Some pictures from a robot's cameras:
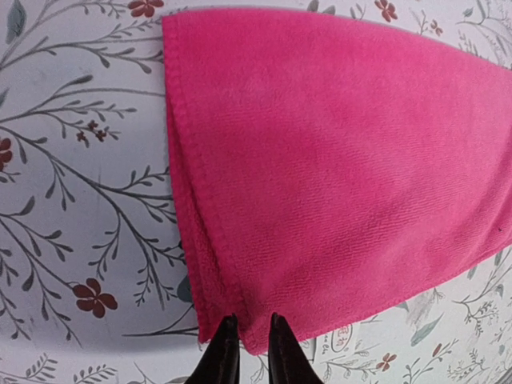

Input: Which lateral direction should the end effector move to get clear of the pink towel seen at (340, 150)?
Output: left
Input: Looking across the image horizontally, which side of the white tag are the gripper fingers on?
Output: left
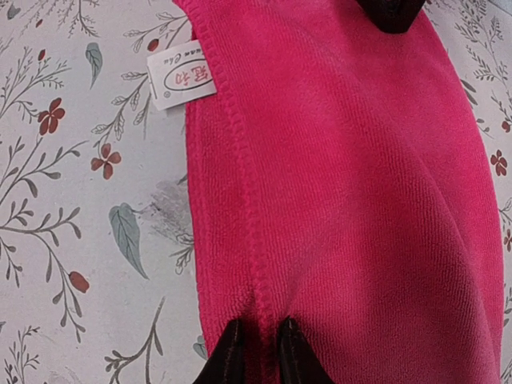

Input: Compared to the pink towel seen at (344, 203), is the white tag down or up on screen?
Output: up
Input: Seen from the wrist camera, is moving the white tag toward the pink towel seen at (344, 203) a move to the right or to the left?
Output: right
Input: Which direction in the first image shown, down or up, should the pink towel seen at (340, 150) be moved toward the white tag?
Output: down
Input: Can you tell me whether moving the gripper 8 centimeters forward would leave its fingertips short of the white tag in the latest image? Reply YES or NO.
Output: NO
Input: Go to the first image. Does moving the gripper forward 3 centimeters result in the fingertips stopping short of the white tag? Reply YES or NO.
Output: NO
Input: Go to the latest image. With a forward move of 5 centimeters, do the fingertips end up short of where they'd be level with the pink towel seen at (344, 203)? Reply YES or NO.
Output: NO
